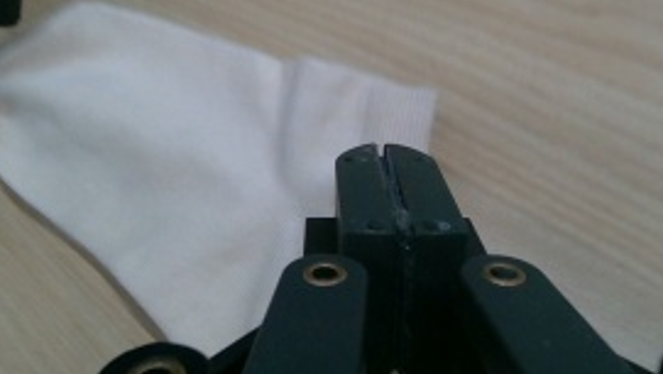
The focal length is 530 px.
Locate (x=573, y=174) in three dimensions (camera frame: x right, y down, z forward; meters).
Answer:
(0.067, -0.003, 0.146)

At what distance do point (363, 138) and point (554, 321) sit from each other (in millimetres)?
91

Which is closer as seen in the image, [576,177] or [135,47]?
[576,177]

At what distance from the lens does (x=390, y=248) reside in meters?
0.077

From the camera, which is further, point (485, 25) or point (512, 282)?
point (485, 25)

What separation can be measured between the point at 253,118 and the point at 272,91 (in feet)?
0.038

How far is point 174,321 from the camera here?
5.09 inches

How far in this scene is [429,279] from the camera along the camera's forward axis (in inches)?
2.98

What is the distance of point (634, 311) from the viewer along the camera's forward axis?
123 mm

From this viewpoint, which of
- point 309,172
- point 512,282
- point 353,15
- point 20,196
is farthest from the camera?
point 353,15

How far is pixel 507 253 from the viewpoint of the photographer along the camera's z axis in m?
0.137

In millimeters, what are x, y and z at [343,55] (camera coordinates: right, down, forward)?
(4, -47, 189)

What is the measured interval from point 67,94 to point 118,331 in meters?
0.095

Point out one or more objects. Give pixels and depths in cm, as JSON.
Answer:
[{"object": "ribbed cuff", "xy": [368, 118], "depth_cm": 15.0}]

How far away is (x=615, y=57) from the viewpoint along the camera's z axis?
6.51 inches

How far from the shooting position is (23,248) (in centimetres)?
16.7

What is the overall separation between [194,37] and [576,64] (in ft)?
0.442

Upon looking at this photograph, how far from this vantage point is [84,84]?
194 millimetres
